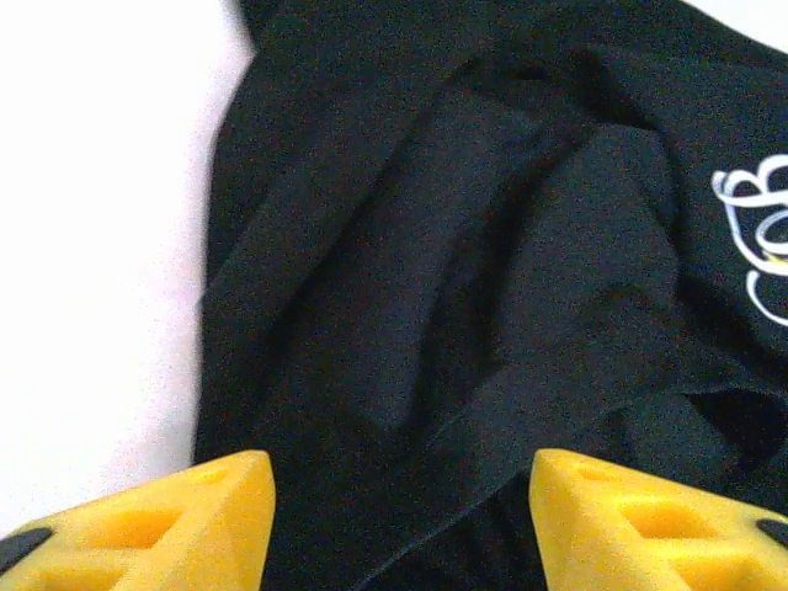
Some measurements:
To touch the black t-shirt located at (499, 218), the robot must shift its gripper 3.9 cm to the right, 1.6 cm up and 11.8 cm forward.
